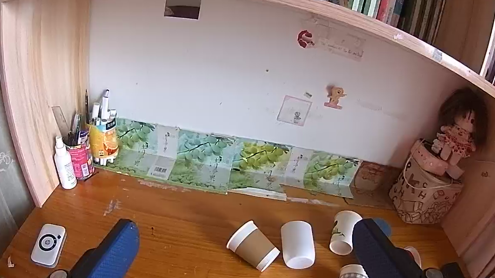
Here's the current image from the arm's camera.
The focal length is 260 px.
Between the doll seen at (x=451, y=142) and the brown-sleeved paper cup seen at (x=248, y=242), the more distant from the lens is the doll.
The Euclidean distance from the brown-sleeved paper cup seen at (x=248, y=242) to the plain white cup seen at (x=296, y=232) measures 0.108 metres.
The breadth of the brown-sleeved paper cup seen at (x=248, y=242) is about 0.058 metres.
